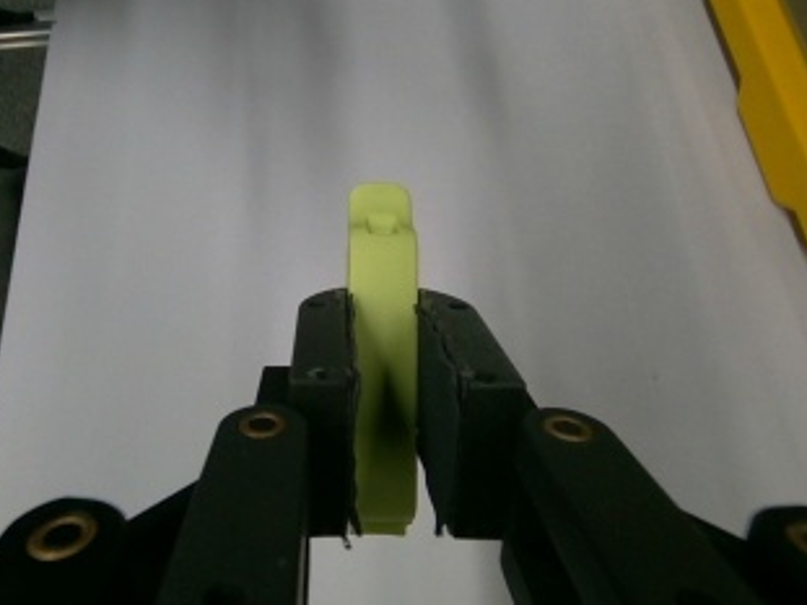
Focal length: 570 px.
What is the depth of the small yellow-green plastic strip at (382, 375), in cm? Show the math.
True size ≈ 5.5 cm
Endpoints: (382, 185), (382, 533)
Size in pixels = 533 − 185 = 348 px
Distance = focal length × true size ÷ size in pixels = 570 × 5.5 ÷ 348 = 9.0 cm
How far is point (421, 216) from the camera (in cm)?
24.2
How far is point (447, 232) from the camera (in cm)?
23.8
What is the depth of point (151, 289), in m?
0.238
